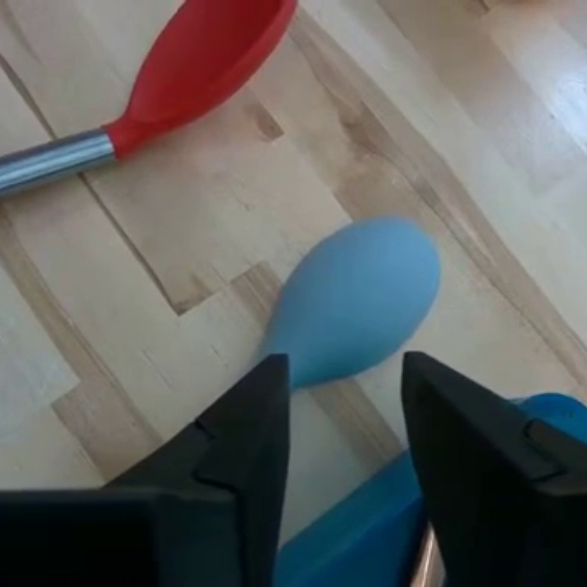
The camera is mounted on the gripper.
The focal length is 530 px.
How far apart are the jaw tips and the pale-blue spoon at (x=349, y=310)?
The pale-blue spoon at (x=349, y=310) is 11.1 cm away.
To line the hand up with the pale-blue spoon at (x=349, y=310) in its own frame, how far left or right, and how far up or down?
Shift 0.7 cm to the right and 2.9 cm down.
